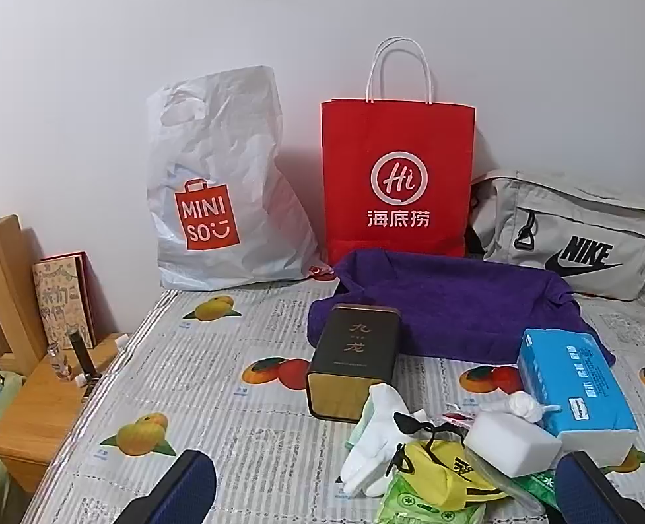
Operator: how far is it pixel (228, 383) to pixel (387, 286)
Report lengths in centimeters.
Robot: 28.5 centimeters
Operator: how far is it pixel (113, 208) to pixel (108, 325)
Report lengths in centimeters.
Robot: 29.1 centimeters
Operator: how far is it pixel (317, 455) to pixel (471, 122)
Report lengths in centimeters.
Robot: 50.0 centimeters
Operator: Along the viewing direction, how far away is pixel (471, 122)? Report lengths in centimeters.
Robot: 55.8 centimeters
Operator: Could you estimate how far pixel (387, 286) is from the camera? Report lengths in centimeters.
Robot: 60.9 centimeters
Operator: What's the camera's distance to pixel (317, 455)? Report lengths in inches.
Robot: 13.4 inches
